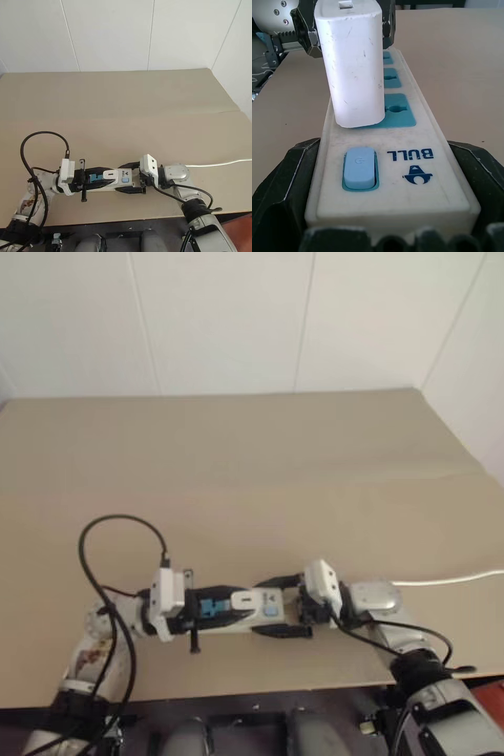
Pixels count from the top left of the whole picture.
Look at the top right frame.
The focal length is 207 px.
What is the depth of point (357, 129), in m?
0.092
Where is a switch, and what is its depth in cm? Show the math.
Position in the image: (358, 166)
Edges: (343, 168), (375, 169)
Apparent size = √((375 - 343)² + (169 - 168)²) = 32 px
Real size ≈ 1.1 cm
Distance = focal length × real size / apparent size = 207 × 1.1 / 32 = 7.1 cm
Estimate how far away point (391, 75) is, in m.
0.135
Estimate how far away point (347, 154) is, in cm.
7.6
